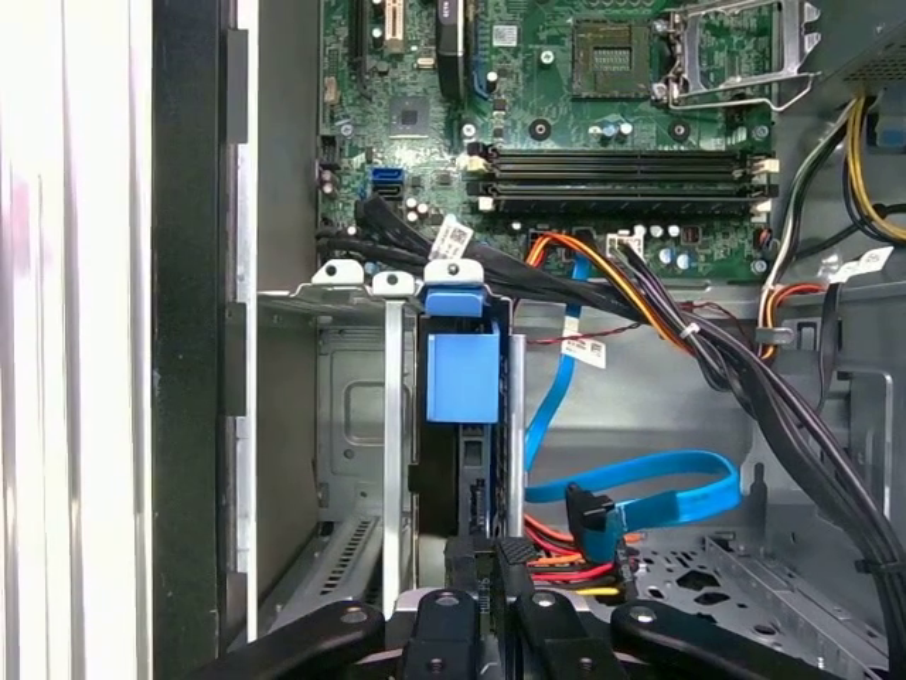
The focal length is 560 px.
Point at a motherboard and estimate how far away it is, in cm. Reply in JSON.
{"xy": [514, 116], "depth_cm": 30.3}
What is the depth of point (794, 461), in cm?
20.0
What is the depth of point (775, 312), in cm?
28.2
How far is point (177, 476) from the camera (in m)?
0.152
